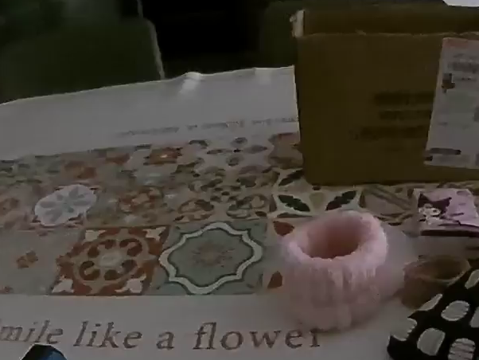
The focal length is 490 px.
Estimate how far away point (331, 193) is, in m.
0.471
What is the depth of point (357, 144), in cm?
45.1
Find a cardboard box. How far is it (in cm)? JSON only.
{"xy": [371, 69], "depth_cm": 40.8}
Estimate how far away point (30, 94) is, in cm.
91.3
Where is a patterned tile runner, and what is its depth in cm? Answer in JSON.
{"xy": [190, 217], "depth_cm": 45.9}
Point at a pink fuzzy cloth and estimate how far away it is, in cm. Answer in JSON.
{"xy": [336, 278], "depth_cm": 29.8}
